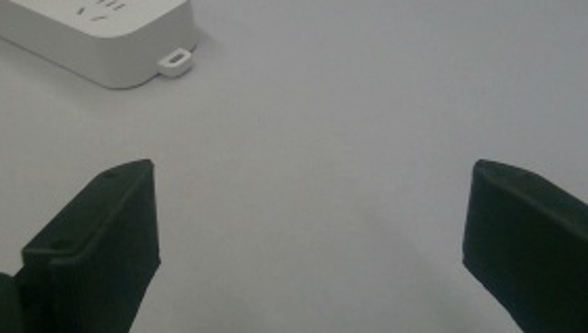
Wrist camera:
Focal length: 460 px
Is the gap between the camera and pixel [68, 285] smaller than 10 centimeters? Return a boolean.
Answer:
true
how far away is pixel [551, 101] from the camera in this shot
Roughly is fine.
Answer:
25 centimeters
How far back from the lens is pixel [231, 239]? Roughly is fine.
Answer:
17 centimeters
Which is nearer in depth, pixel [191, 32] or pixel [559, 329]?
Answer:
pixel [559, 329]
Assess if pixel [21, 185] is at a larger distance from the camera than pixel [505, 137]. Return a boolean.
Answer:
false
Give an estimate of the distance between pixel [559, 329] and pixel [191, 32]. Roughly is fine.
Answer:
22 centimeters
